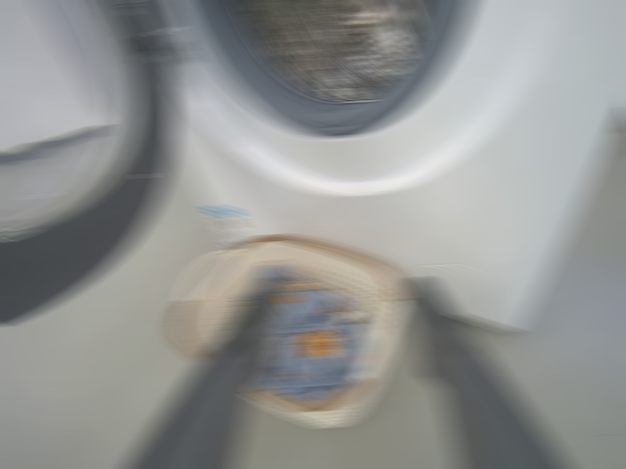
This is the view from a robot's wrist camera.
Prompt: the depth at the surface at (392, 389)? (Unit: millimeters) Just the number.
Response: 432

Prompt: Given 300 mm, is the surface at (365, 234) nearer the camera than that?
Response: No.

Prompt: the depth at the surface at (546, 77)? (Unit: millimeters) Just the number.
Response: 225

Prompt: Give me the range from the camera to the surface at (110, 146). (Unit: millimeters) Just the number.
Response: 388

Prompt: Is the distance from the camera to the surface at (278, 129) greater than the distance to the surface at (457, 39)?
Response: Yes.

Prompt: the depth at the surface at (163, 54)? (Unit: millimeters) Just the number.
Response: 419

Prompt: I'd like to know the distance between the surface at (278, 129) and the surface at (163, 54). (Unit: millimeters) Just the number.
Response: 173

